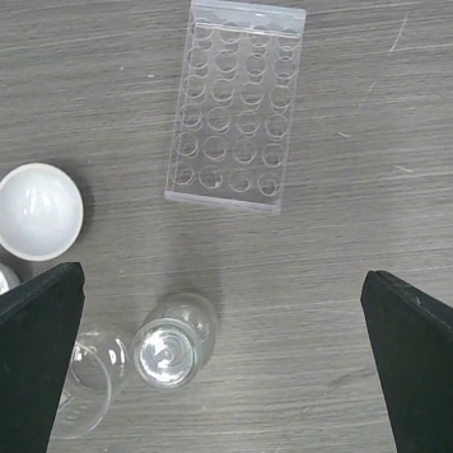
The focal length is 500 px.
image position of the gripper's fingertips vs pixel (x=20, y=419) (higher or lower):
Higher.
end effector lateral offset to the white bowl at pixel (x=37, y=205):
0.129 m left.
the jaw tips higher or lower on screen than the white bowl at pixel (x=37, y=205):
Lower.
